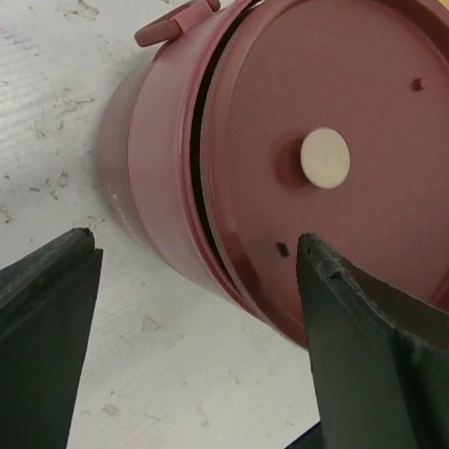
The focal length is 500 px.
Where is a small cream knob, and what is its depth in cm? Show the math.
Location: (323, 151)
Opposite edges: (325, 128), (325, 189)
Span in the image = 189 - 128 = 61 px
True span ~ 2.2 cm
Depth = focal length * true span / span in the image = 500 * 2.2 / 61 = 18.0 cm
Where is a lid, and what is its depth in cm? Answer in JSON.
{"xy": [354, 147], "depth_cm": 19.0}
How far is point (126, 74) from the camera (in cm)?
31.5
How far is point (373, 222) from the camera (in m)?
0.193
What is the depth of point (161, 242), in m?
0.204
